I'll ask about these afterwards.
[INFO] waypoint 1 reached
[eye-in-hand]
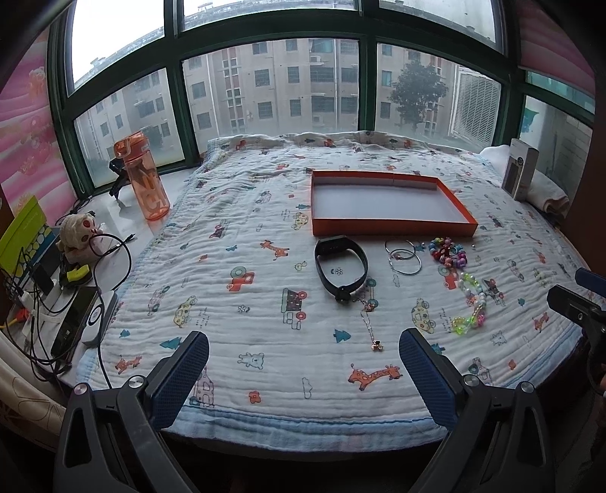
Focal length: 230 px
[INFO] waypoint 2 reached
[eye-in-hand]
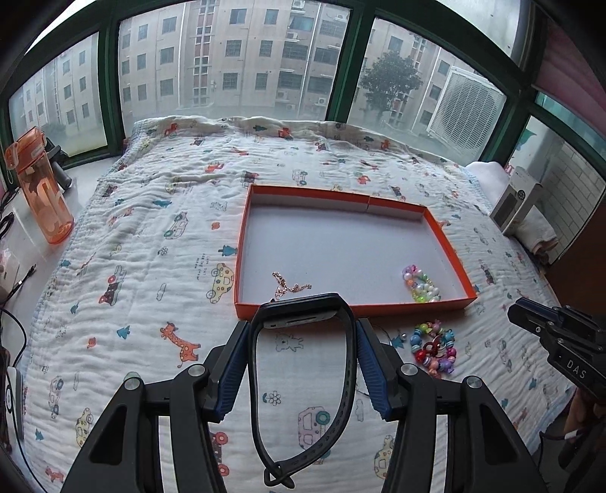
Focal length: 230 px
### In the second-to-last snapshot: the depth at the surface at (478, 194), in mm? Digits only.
478

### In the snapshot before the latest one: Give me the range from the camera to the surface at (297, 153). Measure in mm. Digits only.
632

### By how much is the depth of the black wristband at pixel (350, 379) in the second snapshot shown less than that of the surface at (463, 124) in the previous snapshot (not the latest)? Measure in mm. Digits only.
521

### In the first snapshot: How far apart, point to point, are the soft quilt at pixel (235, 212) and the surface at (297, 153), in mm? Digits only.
322

